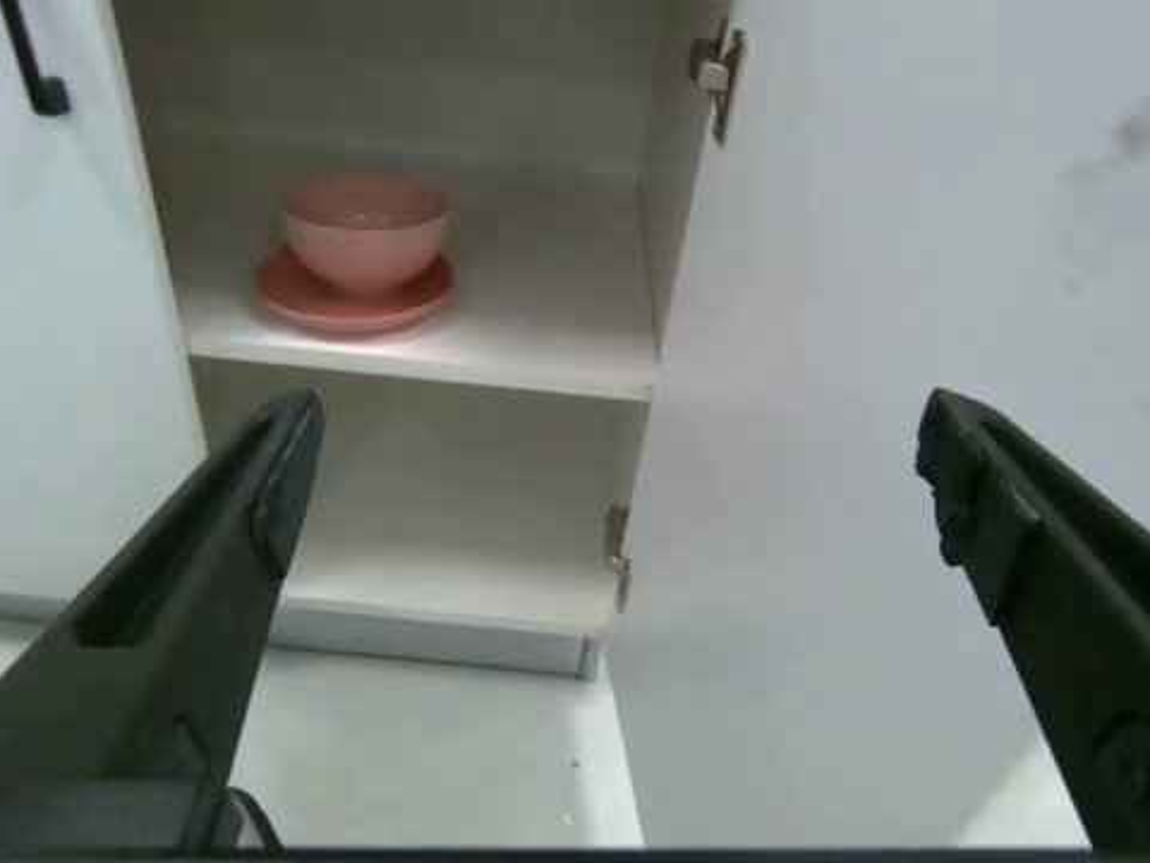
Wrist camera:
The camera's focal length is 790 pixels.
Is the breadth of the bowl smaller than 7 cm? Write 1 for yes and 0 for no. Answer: 0
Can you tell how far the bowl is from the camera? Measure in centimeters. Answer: 62.8 cm
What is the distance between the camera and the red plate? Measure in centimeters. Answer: 63.9 cm
